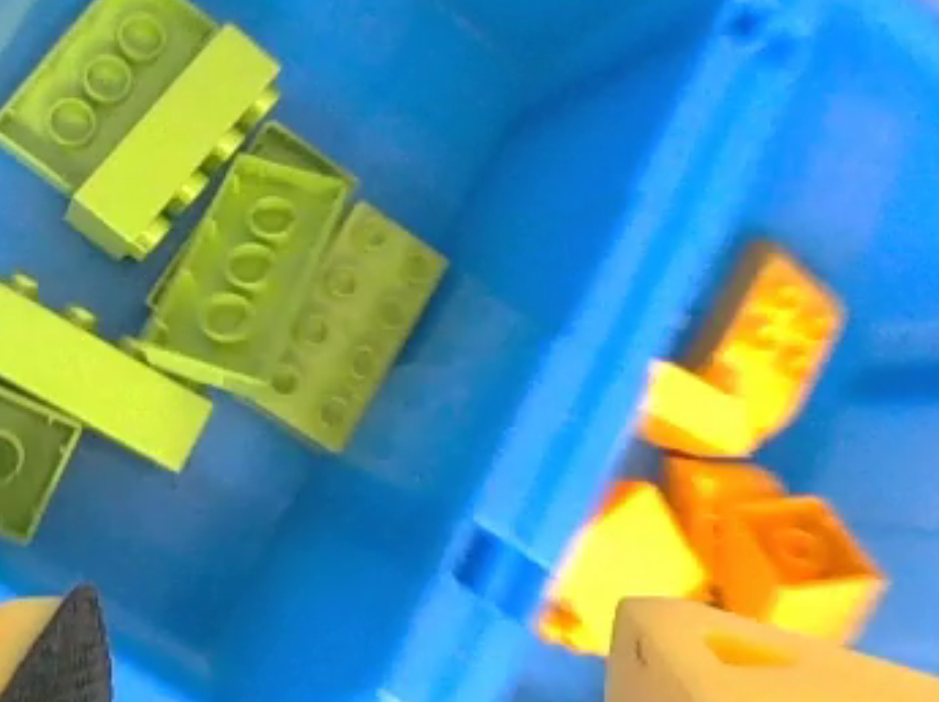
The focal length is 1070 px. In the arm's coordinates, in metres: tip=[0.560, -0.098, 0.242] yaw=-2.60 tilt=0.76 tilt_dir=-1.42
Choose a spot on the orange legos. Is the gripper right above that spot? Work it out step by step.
Orange legos: pixel (733, 474)
Spot straight below the gripper: (84, 564)
Error right in the picture ≈ 0.190 m
Error up in the picture ≈ 0.025 m
Picture right, in the arm's axes = (cos(yaw), sin(yaw)) = (cos(-2.60), sin(-2.60)) = (-0.857, -0.516)
Picture up, in the arm's axes = (-sin(yaw), cos(yaw)) = (0.516, -0.857)
Move = error right * picture right + error up * picture up = 0.190 * (-0.857, -0.516) + 0.025 * (0.516, -0.857) = (-0.150, -0.119) m
New position = tip + move = (0.560, -0.098) + (-0.150, -0.119) = (0.410, -0.217) m
Length of the move = sqrt((-0.150)^2 + (-0.119)^2) = 0.191 m
Lined up (within 0.02 m)? 0.191 >= 0.02, so no
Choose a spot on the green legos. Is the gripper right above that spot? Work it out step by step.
Green legos: pixel (213, 240)
Spot straight below the gripper: (84, 564)
Error right in the picture ≈ 0.026 m
Error up in the picture ≈ 0.084 m
Picture right, in the arm's axes = (cos(yaw), sin(yaw)) = (cos(-2.60), sin(-2.60)) = (-0.857, -0.516)
Picture up, in the arm's axes = (-sin(yaw), cos(yaw)) = (0.516, -0.857)
Move = error right * picture right + error up * picture up = 0.026 * (-0.857, -0.516) + 0.084 * (0.516, -0.857) = (0.021, -0.085) m
New position = tip + move = (0.560, -0.098) + (0.021, -0.085) = (0.581, -0.183) m
Length of the move = sqrt(0.021^2 + (-0.085)^2) = 0.088 m
Lined up (within 0.02 m)? 0.088 >= 0.02, so no
